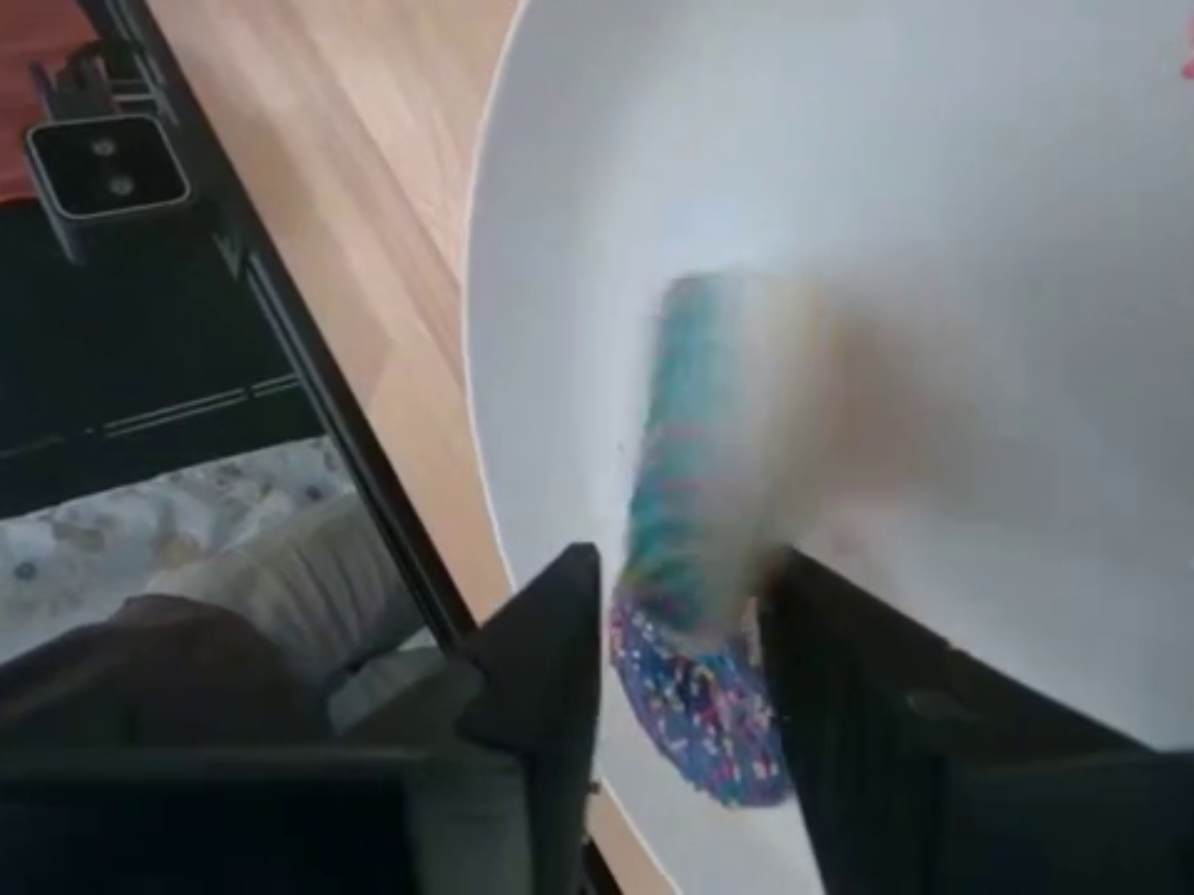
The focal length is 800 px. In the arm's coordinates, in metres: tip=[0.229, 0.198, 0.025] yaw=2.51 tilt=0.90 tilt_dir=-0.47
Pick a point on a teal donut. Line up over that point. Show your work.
Teal donut: pixel (692, 473)
Where the gripper would land: (807, 520)
Offset right in the picture ≈ 0.005 m, after correcting for the viewing angle (in raw pixels, the point is left of the landing spot)
Offset up in the picture ≈ 0.021 m
Picture right, in the arm's axes = (cos(yaw), sin(yaw)) = (cos(2.51), sin(2.51)) = (-0.807, 0.590)
Picture up, in the arm's axes = (-sin(yaw), cos(yaw)) = (-0.590, -0.807)
Move = offset right × picture right + offset up × picture up = 0.005 × (-0.807, 0.590) + 0.021 × (-0.590, -0.807) = (-0.016, -0.014) m
Goal = tip + move = (0.229, 0.198) + (-0.016, -0.014) = (0.213, 0.184) m
Length of the move = √((-0.016)² + (-0.014)²) = 0.021 m
Already lined up (within 0.02 m)? 0.021 ≥ 0.02, so no
